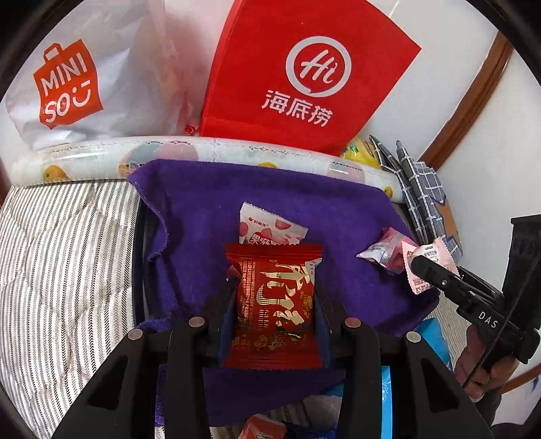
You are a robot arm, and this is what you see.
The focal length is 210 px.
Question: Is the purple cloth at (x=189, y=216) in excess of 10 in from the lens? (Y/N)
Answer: N

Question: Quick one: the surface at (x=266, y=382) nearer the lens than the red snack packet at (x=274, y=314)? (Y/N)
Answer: N

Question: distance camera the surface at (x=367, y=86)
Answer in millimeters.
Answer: 210 mm from the camera.

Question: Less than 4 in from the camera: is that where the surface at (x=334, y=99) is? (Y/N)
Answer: N

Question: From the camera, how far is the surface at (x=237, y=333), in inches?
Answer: 3.6 in or so.

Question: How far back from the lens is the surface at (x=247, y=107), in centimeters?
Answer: It's about 22.0 cm away.

